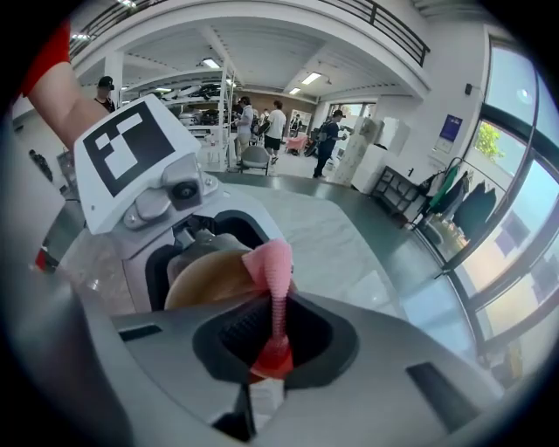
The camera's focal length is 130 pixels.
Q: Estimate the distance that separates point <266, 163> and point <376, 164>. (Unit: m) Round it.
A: 2.1 metres
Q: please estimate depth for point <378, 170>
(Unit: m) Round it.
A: 2.2 metres
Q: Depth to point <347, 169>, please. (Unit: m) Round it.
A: 3.2 metres
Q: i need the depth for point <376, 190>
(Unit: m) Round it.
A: 2.4 metres
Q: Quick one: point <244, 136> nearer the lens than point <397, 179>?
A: no
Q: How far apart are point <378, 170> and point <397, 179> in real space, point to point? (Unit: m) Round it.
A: 0.4 metres
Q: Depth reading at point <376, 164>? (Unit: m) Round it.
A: 2.2 metres
